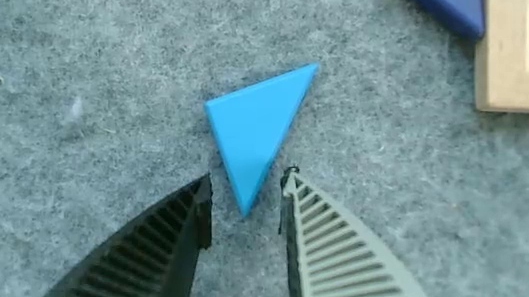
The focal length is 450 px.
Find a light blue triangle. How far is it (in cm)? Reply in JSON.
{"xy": [251, 118], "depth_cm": 12.8}
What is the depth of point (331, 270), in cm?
8.9
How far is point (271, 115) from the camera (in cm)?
12.7
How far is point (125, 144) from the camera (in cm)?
14.1
